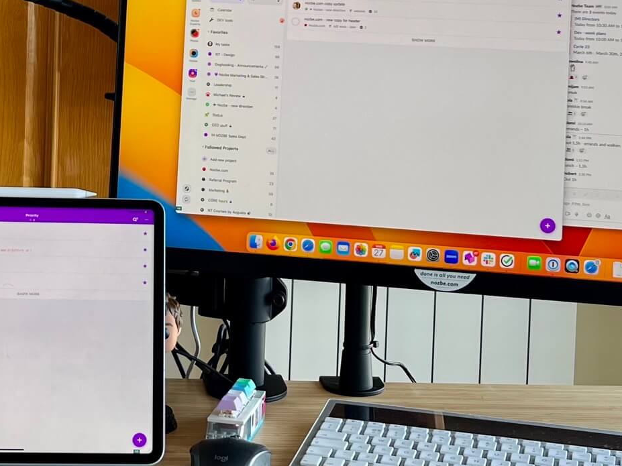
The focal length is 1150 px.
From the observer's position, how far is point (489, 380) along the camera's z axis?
2.16 meters

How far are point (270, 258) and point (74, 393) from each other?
0.87 feet

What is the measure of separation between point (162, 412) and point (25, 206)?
0.20 meters

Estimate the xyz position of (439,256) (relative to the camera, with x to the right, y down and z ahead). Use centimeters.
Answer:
(12, 2, 105)

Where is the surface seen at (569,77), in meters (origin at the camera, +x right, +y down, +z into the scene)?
(0.23, -0.14, 1.03)

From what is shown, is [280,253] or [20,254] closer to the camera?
[20,254]

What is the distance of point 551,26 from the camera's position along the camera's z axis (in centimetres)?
103

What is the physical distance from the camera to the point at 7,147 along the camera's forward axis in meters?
2.17

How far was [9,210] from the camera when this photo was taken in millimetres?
920

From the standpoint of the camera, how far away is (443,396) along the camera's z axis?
1162 millimetres

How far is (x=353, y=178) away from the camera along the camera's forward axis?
106 cm

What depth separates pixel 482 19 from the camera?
3.41 feet

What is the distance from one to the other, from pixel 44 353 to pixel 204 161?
269 mm

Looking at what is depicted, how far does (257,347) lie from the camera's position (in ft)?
3.82

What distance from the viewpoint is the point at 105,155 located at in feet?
7.26

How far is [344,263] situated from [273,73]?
0.19m

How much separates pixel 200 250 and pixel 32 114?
3.88ft

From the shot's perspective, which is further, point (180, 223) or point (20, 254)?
point (180, 223)

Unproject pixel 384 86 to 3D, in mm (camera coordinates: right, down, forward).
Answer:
(66, -133, 1049)

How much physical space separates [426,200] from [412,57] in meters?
0.13

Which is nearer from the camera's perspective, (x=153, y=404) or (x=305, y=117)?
(x=153, y=404)
